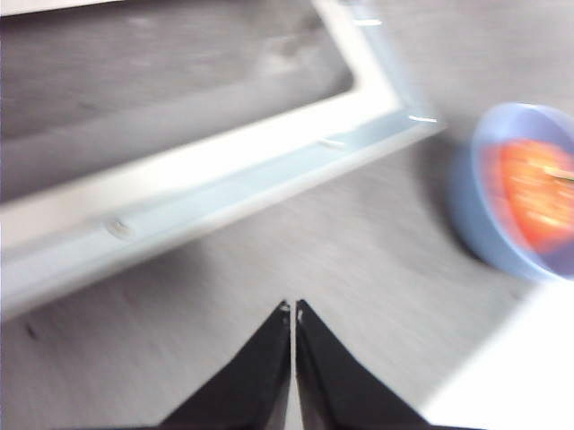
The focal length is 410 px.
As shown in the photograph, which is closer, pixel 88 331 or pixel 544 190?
pixel 88 331

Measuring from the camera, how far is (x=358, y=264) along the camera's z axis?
0.893 feet

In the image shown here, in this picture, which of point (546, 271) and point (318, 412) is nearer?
point (318, 412)

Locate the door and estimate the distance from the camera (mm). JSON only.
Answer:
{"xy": [224, 189], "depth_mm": 202}

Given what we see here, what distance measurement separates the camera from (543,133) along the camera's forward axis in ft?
1.07

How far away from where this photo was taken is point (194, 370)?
0.691 ft

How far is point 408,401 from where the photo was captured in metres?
0.26

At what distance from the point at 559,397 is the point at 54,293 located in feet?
1.14

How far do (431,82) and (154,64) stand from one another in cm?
23.6

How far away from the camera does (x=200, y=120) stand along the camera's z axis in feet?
0.84

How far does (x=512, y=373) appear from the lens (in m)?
0.30

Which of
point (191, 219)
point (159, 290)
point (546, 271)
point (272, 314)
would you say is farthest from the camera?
point (546, 271)

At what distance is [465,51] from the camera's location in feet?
1.30

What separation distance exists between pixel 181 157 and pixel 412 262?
0.18 metres

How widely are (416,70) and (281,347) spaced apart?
0.33 meters

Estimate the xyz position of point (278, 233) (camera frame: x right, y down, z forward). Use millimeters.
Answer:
(-10, 11, 255)

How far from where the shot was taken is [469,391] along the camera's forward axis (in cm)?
27.6

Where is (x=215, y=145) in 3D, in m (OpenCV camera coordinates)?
(-0.040, -0.036, 0.211)
